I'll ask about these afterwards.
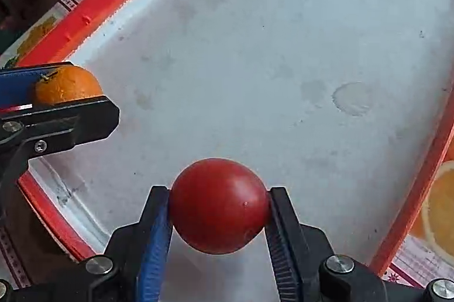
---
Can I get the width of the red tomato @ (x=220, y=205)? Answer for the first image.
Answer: 0.031 m
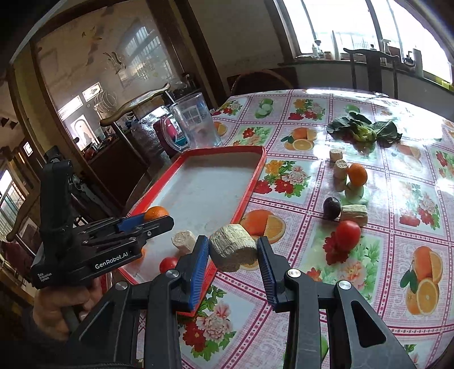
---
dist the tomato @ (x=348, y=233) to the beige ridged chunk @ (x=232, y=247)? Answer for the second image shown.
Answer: 0.132 m
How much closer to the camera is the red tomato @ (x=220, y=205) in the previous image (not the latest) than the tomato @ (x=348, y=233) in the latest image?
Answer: 0.049 m
